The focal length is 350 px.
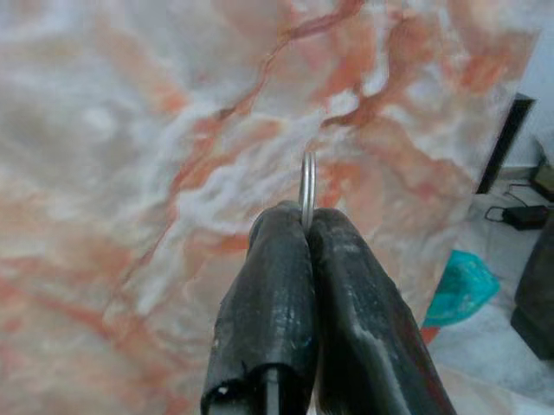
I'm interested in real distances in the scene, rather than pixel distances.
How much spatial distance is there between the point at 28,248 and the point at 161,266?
122mm

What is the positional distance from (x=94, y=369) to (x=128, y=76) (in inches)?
15.10

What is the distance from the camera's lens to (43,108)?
0.26 m

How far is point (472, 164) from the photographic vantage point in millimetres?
354

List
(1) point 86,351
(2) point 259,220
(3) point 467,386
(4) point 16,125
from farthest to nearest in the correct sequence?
(3) point 467,386
(1) point 86,351
(4) point 16,125
(2) point 259,220

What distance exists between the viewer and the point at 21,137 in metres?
0.27

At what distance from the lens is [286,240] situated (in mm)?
70

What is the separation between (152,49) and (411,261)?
35.7cm

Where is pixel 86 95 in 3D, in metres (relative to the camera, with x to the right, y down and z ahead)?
(-0.142, -0.081, 0.261)

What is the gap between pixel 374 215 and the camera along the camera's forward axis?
0.37 metres

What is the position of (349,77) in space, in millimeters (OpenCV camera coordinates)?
(61, -103, 283)

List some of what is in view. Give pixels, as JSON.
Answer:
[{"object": "thin metal key ring", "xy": [307, 185]}]

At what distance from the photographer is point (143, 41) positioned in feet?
0.81

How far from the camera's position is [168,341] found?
435mm

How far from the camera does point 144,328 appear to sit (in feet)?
1.36

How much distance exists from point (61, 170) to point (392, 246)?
34.4 centimetres

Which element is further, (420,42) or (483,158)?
(483,158)

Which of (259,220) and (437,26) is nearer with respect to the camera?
(259,220)
